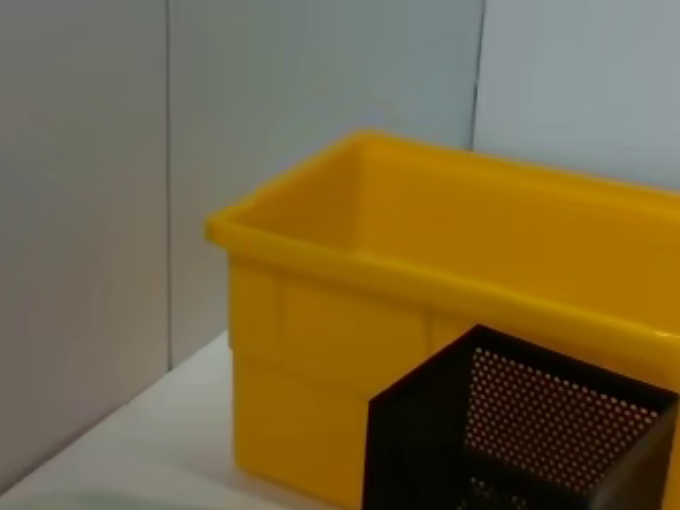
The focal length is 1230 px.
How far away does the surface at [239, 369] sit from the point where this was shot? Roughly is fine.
508 millimetres
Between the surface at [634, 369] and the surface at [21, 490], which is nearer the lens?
the surface at [634, 369]
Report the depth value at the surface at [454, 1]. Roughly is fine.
846 millimetres
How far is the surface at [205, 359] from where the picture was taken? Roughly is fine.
627 millimetres
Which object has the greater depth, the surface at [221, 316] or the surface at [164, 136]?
the surface at [221, 316]
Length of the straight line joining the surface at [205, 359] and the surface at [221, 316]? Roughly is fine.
32 millimetres
